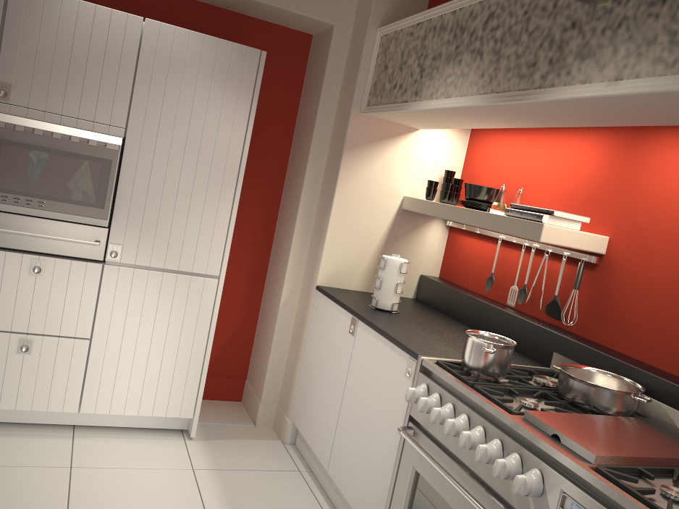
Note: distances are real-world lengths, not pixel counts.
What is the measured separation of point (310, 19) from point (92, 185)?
1.67 meters

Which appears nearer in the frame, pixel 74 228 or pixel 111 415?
pixel 74 228

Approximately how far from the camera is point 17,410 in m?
3.40

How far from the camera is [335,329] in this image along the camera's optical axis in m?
3.55

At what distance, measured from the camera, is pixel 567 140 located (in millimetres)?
3235

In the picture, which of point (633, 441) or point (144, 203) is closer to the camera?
point (633, 441)

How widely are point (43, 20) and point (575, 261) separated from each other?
2.83 m

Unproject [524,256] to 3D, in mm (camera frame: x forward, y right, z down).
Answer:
(3421, 989, 12)

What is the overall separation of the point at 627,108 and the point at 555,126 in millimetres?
680

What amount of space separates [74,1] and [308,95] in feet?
5.06

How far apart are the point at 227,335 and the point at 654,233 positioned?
9.40 ft

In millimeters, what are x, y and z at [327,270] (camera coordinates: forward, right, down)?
(3918, -72, 97)

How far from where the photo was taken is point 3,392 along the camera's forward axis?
3365 mm

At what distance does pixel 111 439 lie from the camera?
11.8 feet

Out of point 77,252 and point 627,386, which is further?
point 77,252

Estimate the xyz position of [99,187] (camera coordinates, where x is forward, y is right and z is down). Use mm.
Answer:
(3332, -1240, -348)

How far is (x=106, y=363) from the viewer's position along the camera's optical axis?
3.52 meters

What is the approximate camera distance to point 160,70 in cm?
336

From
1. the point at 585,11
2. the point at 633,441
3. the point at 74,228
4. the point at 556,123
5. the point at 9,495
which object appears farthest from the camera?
the point at 74,228

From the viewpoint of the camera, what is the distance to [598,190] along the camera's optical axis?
2.99m

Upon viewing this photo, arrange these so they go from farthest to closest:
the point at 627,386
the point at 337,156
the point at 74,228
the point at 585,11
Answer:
the point at 337,156 > the point at 74,228 > the point at 627,386 > the point at 585,11

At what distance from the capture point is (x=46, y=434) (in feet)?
11.5

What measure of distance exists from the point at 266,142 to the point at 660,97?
2903 millimetres
